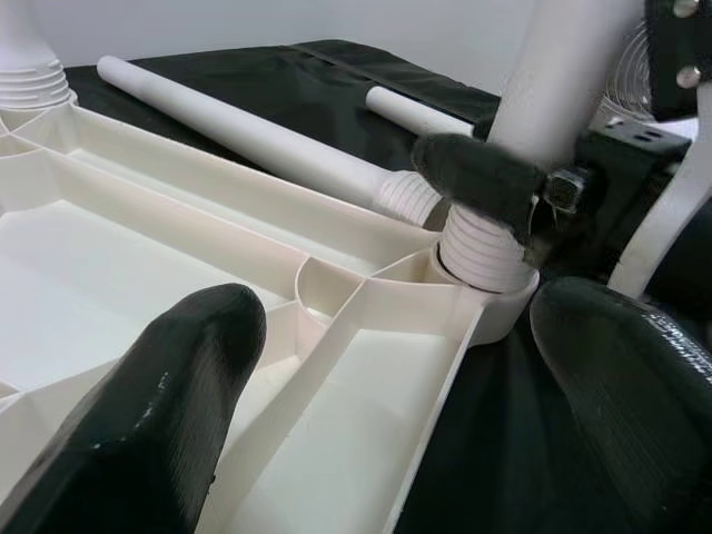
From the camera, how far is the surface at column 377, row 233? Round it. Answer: 25 cm
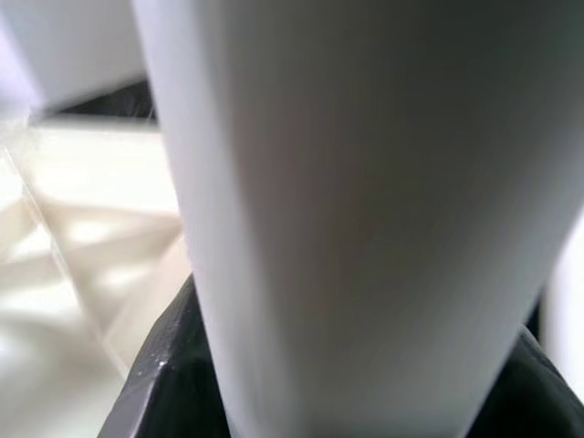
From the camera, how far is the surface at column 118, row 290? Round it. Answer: 24 cm
